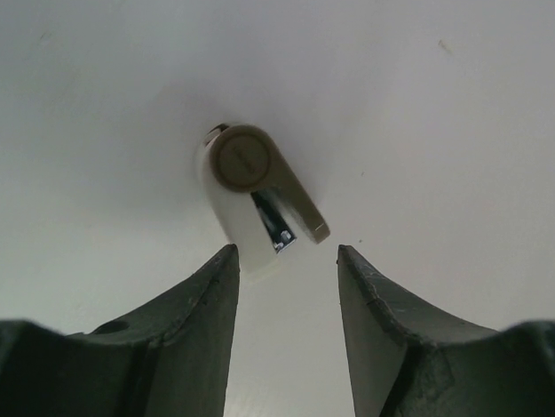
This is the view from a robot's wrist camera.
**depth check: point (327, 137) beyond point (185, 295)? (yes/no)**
yes

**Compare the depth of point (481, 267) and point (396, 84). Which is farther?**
point (481, 267)

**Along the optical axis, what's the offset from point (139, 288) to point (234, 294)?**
-2.6 cm

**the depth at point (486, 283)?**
23.8 cm

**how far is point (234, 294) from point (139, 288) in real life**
5.0 cm

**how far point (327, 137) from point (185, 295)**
11.4 cm

